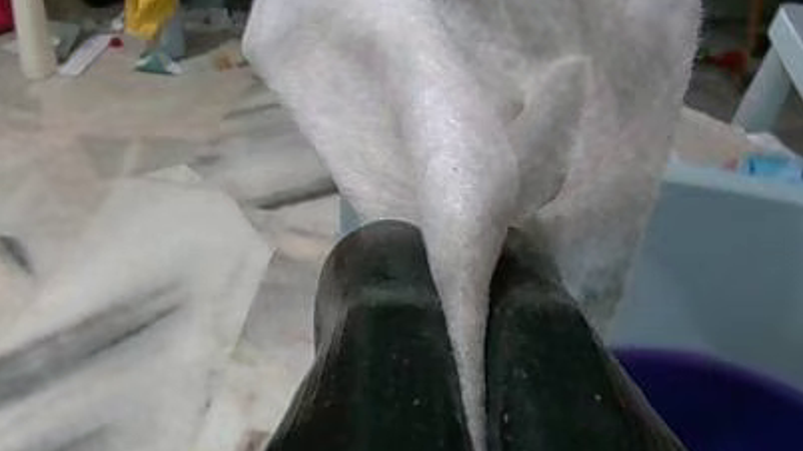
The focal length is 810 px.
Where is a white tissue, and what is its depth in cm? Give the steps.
Location: (474, 24)
Opposite edges: (352, 202), (700, 0)
Span in pixels = √((700 − 352)² + (202 − 0)²) = 402 px
True span ≈ 4.9 cm
Distance from the camera = focal length × true span ÷ span in pixels = 810 × 4.9 ÷ 402 = 9.9 cm
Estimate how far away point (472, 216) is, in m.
0.08
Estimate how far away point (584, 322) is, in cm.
6.8
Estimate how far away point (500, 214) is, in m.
0.08
